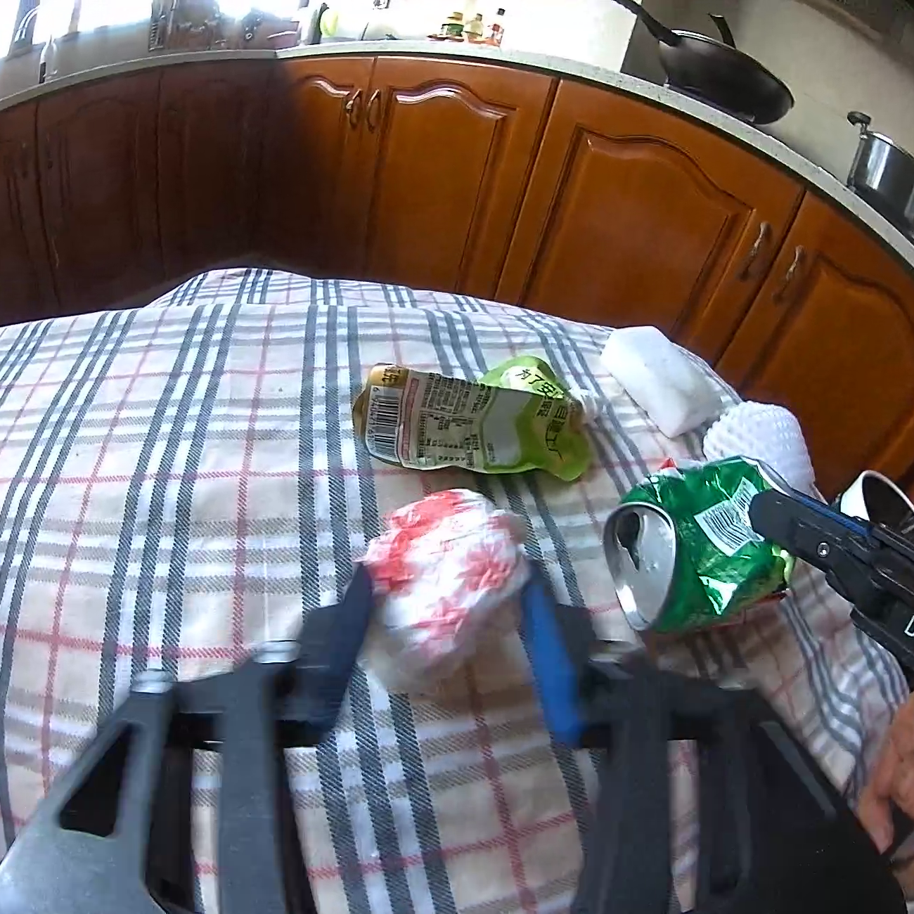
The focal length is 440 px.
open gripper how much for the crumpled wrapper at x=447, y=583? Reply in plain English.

The width across the crumpled wrapper at x=447, y=583 works out to 3.7 cm.

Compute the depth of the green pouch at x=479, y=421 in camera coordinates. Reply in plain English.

The green pouch at x=479, y=421 appears at a camera distance of 19.7 cm.

